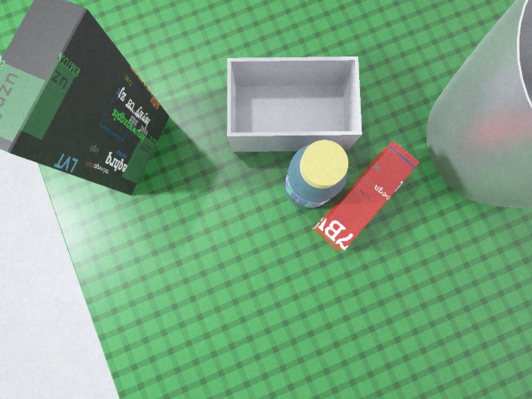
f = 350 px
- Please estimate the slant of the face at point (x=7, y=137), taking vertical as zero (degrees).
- Approximately 90°
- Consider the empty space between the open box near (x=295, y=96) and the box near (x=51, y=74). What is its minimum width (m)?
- Approximately 0.06 metres
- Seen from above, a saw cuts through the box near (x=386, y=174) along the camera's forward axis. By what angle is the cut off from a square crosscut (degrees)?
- Approximately 48°
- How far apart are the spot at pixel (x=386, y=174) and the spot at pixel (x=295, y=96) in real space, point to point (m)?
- Approximately 0.11 metres
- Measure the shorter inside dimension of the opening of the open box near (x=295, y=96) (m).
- Approximately 0.06 metres
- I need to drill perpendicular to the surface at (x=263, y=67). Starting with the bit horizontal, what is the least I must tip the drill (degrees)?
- Approximately 0°
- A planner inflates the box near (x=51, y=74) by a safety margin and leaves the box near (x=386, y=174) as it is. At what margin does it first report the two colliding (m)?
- Approximately 0.16 metres
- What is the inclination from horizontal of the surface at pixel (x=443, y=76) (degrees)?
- Approximately 0°
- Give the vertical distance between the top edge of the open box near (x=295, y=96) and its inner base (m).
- Approximately 0.05 metres
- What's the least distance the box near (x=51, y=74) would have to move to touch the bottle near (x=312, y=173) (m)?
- Approximately 0.12 metres
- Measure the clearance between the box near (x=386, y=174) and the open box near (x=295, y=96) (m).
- Approximately 0.02 metres
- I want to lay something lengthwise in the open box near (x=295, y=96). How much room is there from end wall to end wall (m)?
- Approximately 0.10 metres
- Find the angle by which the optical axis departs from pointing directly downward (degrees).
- Approximately 7°
